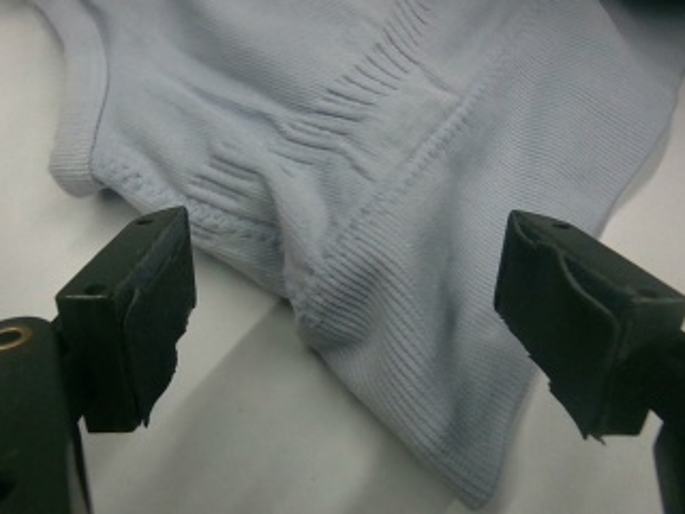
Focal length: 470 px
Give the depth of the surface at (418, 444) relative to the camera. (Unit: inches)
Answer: 3.8
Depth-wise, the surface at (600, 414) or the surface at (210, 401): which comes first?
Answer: surface at (600, 414)
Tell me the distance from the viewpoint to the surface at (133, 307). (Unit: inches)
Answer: 2.7
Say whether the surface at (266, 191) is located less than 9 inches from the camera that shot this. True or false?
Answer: true
